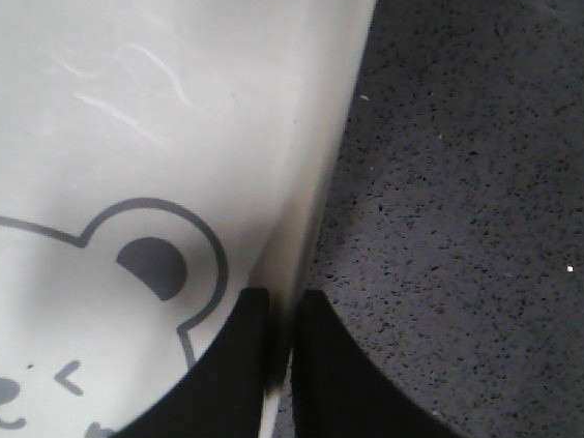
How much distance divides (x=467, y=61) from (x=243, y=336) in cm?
19.8

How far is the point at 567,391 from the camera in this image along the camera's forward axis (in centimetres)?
25.7

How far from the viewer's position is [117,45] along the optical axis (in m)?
0.111

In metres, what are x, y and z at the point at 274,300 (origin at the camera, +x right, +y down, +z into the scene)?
(-0.004, 0.019, 0.122)

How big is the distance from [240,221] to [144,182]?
0.026 metres

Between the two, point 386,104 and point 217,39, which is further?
point 386,104

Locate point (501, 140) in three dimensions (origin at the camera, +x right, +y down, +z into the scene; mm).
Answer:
(99, -37, 246)

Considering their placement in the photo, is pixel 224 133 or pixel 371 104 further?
pixel 371 104

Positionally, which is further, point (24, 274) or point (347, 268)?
point (347, 268)

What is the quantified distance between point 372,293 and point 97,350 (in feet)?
0.465

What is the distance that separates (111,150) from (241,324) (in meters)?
0.054

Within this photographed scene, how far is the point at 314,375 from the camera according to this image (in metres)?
0.083

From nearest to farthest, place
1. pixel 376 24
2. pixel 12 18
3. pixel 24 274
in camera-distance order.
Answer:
1. pixel 12 18
2. pixel 24 274
3. pixel 376 24

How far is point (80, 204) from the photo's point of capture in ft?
0.412

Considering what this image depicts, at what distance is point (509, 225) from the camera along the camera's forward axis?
249 mm

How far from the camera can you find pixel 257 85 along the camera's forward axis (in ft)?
0.378

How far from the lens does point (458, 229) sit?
0.247 m

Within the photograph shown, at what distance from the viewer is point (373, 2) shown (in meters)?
0.186

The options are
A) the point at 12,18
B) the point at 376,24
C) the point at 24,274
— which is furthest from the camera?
the point at 376,24

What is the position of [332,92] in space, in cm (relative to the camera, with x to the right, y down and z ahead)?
(1.1, -3.2, 13.1)

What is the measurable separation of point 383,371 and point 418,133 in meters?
0.113

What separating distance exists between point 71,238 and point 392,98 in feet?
0.534

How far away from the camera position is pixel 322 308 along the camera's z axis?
106 millimetres
